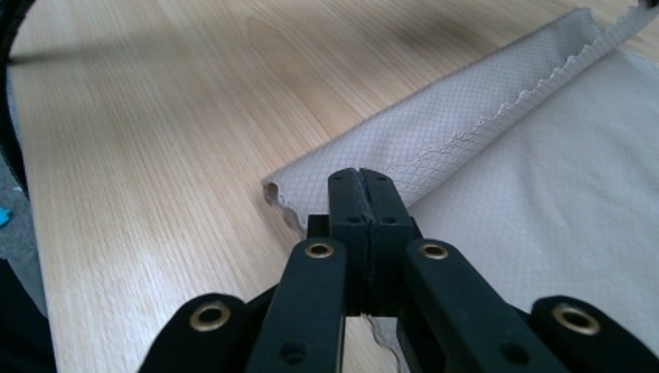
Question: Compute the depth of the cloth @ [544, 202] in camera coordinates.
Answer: 14.7 cm

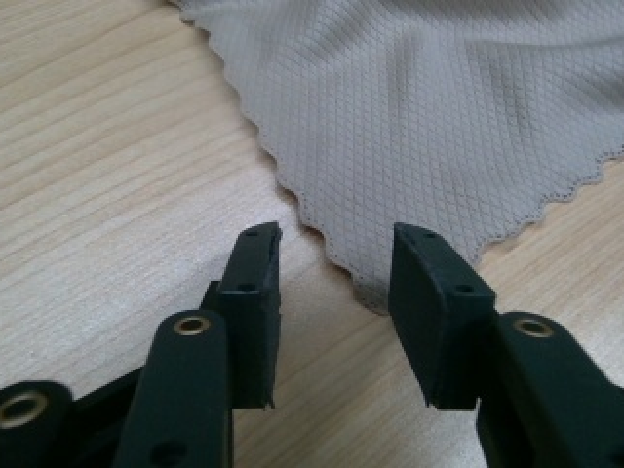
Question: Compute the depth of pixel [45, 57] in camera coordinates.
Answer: 14.2 cm

